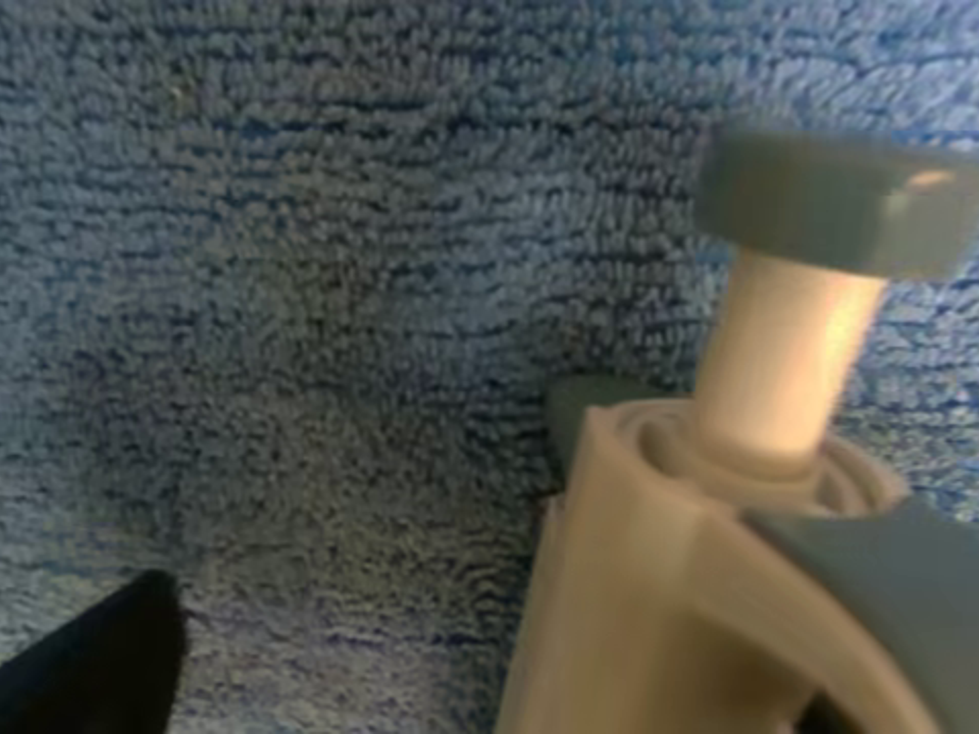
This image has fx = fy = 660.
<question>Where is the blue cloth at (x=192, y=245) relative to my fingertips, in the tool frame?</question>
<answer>2.9 centimetres to the left, 5.2 centimetres up and 0.8 centimetres forward</answer>
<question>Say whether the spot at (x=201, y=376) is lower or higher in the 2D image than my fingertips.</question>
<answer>higher</answer>
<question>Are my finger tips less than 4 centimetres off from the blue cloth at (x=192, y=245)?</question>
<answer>no</answer>
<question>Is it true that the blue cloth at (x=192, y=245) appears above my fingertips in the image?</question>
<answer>yes</answer>
